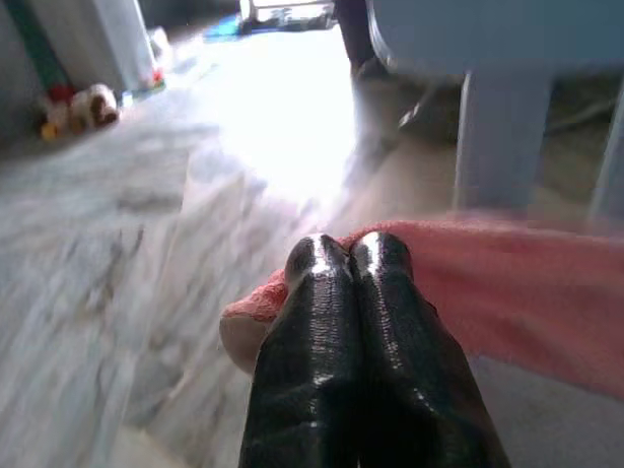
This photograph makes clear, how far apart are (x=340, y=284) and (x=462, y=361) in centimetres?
2.4

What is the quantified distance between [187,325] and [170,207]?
0.38 m

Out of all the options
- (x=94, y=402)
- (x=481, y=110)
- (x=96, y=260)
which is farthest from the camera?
(x=96, y=260)

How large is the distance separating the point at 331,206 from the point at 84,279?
21.67 inches

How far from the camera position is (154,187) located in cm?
110.2

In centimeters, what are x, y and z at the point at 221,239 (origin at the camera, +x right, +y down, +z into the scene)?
(-19.9, 1.2, 91.2)

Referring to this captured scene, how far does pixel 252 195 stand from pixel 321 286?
3.176 ft

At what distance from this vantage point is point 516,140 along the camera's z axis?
0.834 ft

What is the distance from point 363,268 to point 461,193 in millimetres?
216

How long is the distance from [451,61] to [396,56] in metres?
0.03

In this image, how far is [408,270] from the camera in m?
0.08

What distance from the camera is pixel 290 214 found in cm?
94.8

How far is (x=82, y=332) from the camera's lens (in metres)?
0.77

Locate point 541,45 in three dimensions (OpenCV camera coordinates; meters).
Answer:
(0.128, -0.105, 0.226)

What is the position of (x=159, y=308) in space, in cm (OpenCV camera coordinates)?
(-29.1, 14.2, 78.9)

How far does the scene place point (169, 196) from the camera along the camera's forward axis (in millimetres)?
1063

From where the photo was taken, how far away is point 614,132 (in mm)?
253

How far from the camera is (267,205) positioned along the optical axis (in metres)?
0.99

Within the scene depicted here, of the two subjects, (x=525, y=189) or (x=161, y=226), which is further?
(x=161, y=226)

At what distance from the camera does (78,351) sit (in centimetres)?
73.9

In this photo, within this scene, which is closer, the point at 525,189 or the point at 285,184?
the point at 525,189

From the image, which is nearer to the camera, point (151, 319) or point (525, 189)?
point (525, 189)

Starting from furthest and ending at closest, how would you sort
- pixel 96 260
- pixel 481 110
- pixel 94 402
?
pixel 96 260
pixel 94 402
pixel 481 110
